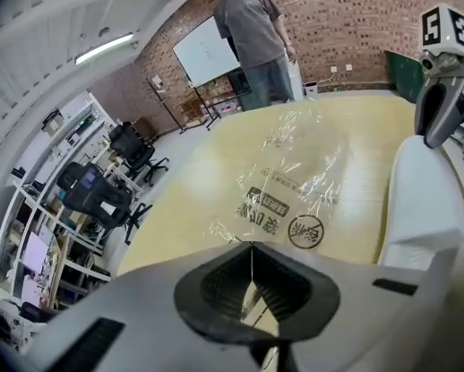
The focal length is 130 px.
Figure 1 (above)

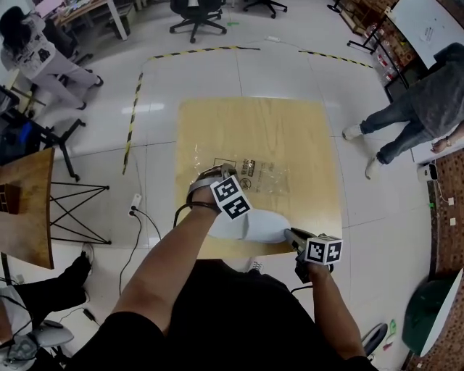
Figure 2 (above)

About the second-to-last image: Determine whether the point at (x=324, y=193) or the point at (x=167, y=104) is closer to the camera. point at (x=324, y=193)
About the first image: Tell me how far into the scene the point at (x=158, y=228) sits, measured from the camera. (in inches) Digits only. 10.8
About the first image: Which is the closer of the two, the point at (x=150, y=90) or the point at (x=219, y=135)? point at (x=219, y=135)
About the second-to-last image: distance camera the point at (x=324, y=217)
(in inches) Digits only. 5.4
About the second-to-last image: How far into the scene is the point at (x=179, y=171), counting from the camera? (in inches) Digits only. 14.8
